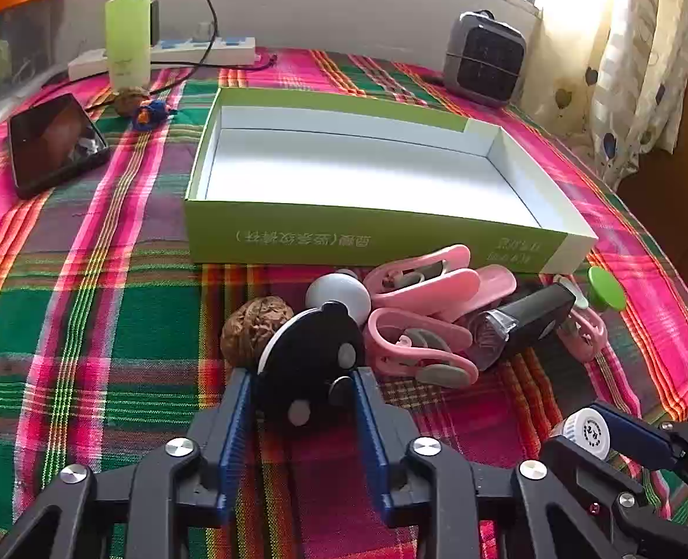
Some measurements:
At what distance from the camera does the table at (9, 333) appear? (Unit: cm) About 11 cm
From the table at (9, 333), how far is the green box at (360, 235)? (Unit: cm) About 17 cm
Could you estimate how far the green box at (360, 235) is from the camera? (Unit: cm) About 16 cm
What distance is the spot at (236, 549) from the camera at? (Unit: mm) About 86 mm
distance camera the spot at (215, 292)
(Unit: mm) About 149 mm
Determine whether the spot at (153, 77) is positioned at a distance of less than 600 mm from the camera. Yep
